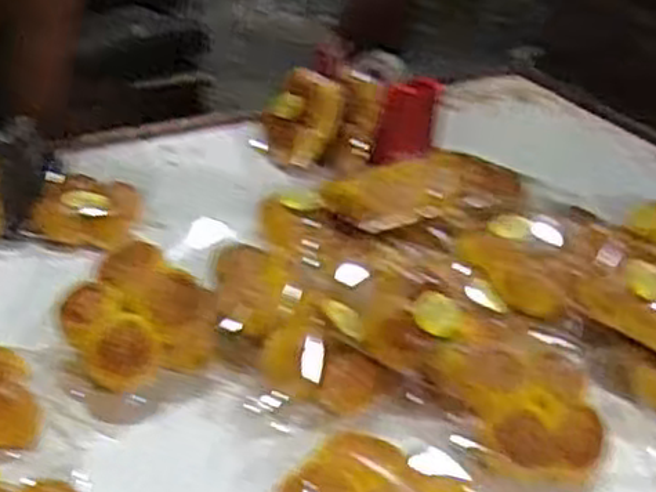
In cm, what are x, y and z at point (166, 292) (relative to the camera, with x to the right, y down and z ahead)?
(-13.8, 4.0, 77.8)

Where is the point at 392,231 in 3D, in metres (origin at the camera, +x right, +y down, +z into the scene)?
(0.060, -0.010, 0.985)

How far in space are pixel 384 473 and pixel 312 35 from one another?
2134 millimetres

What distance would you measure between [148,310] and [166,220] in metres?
0.252

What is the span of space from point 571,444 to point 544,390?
45 mm

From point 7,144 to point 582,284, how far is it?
1.850ft

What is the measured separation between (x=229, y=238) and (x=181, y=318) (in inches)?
4.22

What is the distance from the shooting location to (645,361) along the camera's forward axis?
0.852m

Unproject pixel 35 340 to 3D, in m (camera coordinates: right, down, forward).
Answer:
(-0.260, 0.083, 0.792)

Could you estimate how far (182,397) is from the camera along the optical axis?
0.752 metres

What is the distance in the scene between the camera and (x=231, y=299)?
0.809 metres

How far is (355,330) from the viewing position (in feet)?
2.584

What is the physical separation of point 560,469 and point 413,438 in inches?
4.34

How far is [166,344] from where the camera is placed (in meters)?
0.756

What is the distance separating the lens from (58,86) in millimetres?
1228

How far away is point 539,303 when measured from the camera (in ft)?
2.872

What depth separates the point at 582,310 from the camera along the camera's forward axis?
86.5 cm

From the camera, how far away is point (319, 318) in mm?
787
